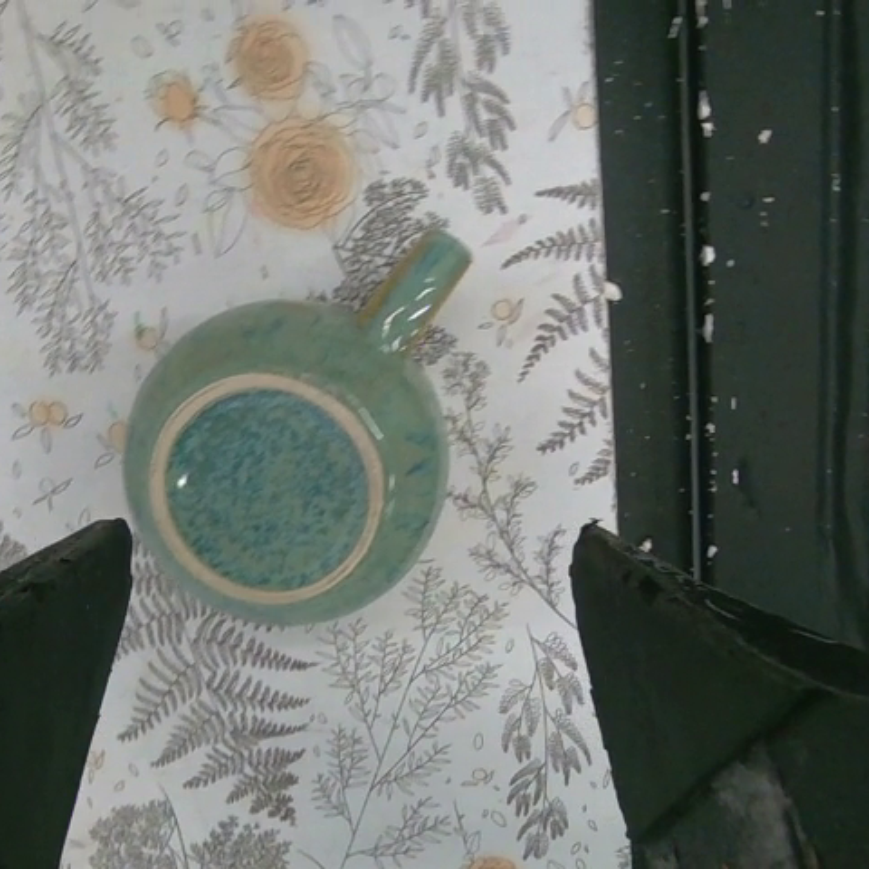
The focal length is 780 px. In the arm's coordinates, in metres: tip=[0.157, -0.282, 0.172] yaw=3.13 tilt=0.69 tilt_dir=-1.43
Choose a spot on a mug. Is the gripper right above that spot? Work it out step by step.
Mug: at (286, 453)
Where the gripper would land: (381, 458)
Error right in the image ≈ -0.028 m
Error up in the image ≈ 0.001 m
Image right, in the arm's axes = (cos(yaw), sin(yaw)) = (cos(3.13), sin(3.13)) = (-1.000, 0.012)
Image up, in the arm's axes = (-sin(yaw), cos(yaw)) = (-0.012, -1.000)
Move = error right × image right + error up × image up = -0.028 × (-1.000, 0.012) + 0.001 × (-0.012, -1.000) = (0.028, -0.001) m
Target = tip + move = (0.157, -0.282) + (0.028, -0.001) = (0.185, -0.283) m
Distance to move = √(0.028² + (-0.001)²) = 0.028 m
Lined up (within 0.02 m)? 0.028 ≥ 0.02, so no
